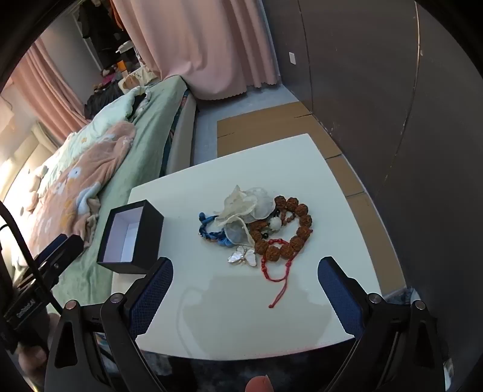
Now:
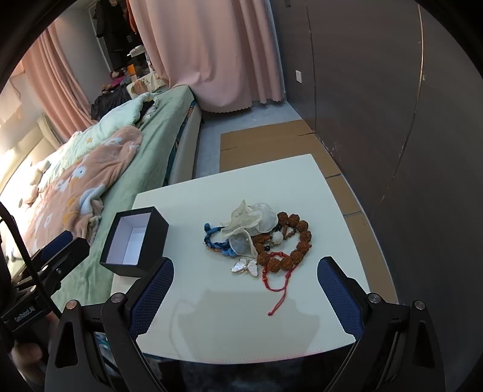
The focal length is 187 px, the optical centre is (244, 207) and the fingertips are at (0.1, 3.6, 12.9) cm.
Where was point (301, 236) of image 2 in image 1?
[301, 221]
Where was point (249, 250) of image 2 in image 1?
[246, 238]
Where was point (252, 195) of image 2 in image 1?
[247, 180]
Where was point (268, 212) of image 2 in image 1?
[264, 196]
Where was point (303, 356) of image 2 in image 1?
[311, 349]
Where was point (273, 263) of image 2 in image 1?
[272, 252]
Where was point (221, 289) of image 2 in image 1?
[219, 281]
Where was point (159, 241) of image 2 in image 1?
[154, 235]
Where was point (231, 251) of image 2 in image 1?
[226, 241]
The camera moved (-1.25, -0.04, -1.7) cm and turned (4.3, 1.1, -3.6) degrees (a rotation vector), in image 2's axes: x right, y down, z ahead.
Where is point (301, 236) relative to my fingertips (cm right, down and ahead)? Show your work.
In image 1: (301, 221)
Lens distortion: small
Without the rotation = (301, 221) rotated by (-4.3, -1.1, 3.6) degrees = (296, 239)
Shift in x = 296 - 301 = -5 px, too small to triangulate
Estimated depth ≈ 25.7 cm
Right of the camera ≈ 8.3 cm
Down from the camera ≈ 4.2 cm
Offset = (right, down, depth) - fingertips = (8.3, 4.2, 25.7) - (0.1, 3.6, 12.9) = (8.2, 0.6, 12.8) cm
Would closing now pinch that exact spot? no
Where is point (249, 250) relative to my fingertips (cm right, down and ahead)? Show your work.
In image 1: (246, 238)
Lens distortion: small
Without the rotation = (246, 238) rotated by (-4.3, -1.1, 3.6) degrees = (240, 253)
Shift in x = 240 - 249 = -9 px, too small to triangulate
Estimated depth ≈ 26.7 cm
Right of the camera = (x - centre x) * depth / focal length = (249 - 244) * 26.7 / 187 = 0.7 cm
Down from the camera = (y - centre y) * depth / focal length = (250 - 207) * 26.7 / 187 = 6.1 cm
Offset = (right, down, depth) - fingertips = (0.7, 6.1, 26.7) - (0.1, 3.6, 12.9) = (0.6, 2.5, 13.8) cm
Would closing now pinch that exact spot? no
